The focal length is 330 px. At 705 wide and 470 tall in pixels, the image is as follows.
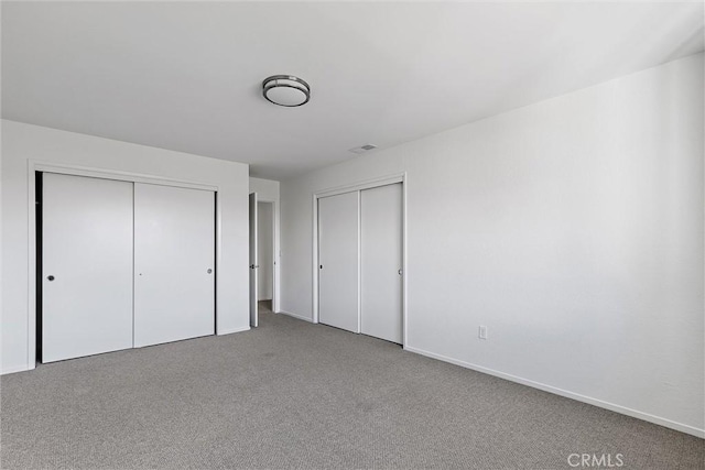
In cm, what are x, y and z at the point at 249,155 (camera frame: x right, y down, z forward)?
(-138, -106, 441)

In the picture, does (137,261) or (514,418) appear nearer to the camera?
(514,418)

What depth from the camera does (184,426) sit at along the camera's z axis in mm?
2232

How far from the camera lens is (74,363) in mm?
3439

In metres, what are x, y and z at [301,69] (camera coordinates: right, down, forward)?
(-0.36, -1.15, 2.29)

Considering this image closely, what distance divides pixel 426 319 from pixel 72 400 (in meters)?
3.25

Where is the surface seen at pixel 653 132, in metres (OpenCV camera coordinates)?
(2.10, -0.71, 2.30)

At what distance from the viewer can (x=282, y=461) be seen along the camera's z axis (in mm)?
1875

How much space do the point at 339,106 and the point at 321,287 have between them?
3116 mm

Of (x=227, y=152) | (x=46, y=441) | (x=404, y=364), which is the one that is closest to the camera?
(x=46, y=441)

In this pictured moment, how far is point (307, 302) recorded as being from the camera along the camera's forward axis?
5.46 m

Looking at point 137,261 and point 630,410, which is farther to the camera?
point 137,261

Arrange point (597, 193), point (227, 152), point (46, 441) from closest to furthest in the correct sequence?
point (46, 441)
point (597, 193)
point (227, 152)

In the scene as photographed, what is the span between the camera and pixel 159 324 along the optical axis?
4133mm

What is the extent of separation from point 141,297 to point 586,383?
15.1 ft

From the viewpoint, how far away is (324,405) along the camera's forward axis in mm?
2525

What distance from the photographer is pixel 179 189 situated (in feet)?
14.1

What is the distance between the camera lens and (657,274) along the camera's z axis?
227 cm

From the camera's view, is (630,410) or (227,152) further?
(227,152)

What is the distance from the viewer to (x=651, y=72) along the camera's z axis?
2.31 metres

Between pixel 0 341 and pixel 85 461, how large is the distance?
225 cm

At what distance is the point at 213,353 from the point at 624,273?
13.0 ft

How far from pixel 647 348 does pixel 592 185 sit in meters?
1.22
